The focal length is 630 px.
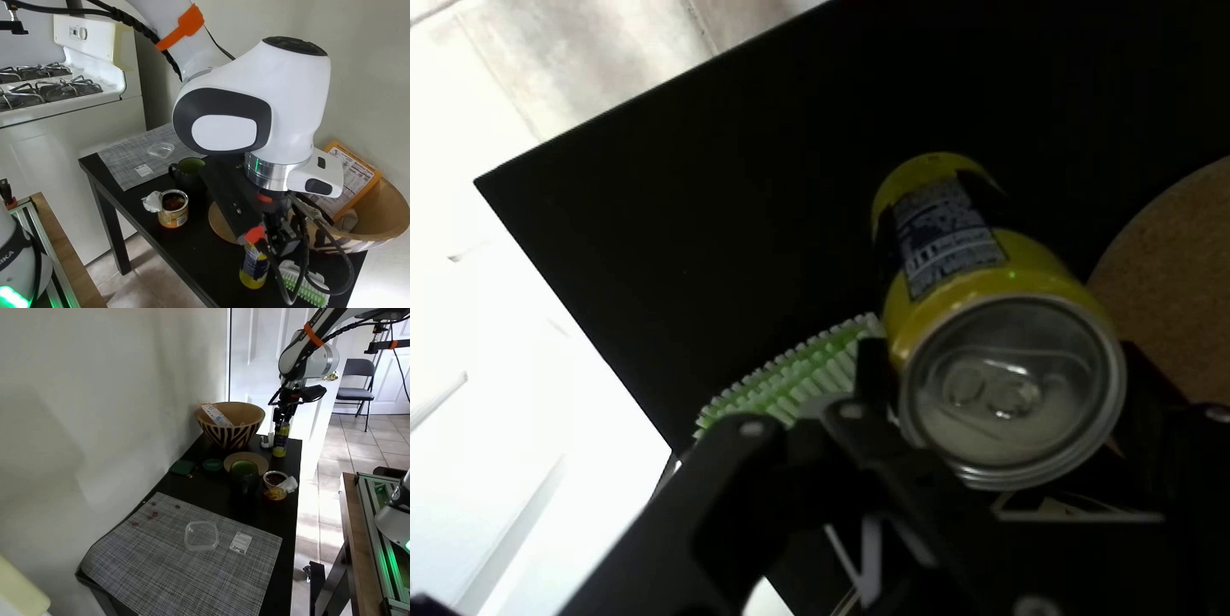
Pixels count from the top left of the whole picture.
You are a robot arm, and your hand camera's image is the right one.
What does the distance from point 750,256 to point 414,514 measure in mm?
691

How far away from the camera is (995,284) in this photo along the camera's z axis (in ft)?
0.462

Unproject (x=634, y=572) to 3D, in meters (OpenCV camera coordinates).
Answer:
(-0.024, 0.035, 0.085)

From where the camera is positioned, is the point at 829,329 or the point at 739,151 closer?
the point at 739,151

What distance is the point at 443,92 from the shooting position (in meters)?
0.980

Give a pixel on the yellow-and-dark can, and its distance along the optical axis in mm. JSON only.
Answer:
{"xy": [993, 317], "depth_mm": 141}

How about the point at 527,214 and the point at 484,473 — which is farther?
the point at 484,473

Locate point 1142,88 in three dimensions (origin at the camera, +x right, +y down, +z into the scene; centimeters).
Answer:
(12.9, -8.8, 24.1)

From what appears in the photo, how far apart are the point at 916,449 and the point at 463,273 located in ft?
3.845

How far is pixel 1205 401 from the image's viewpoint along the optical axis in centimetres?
29.2

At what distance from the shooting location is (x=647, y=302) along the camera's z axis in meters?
0.294

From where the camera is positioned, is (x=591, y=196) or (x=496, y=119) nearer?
(x=591, y=196)

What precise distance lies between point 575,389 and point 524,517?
273 millimetres

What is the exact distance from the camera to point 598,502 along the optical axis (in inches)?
36.92

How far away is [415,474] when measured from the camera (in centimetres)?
79.3

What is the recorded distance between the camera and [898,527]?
0.091 meters

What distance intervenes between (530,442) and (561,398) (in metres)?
0.111

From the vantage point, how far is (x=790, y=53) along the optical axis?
24.6 centimetres
